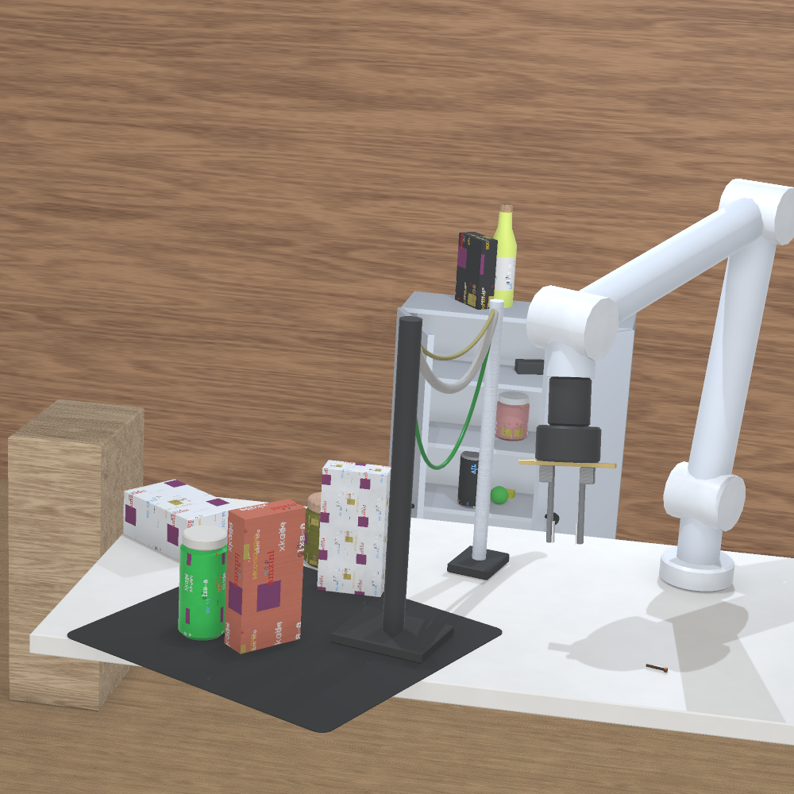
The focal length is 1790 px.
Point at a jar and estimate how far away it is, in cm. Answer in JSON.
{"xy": [202, 582], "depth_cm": 228.1}
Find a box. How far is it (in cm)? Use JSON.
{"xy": [264, 575], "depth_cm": 226.7}
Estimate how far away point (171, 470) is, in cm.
497.4
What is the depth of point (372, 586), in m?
2.479
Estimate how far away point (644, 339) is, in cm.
463.6
